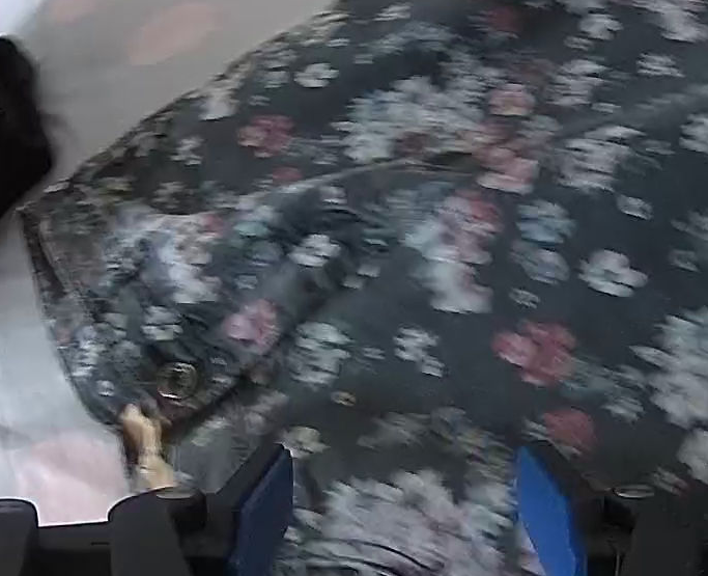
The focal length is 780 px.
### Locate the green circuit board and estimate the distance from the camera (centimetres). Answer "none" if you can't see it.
none

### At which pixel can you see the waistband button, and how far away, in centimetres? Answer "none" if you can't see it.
(178,380), 33.3 cm

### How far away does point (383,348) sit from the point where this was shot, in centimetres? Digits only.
30.3

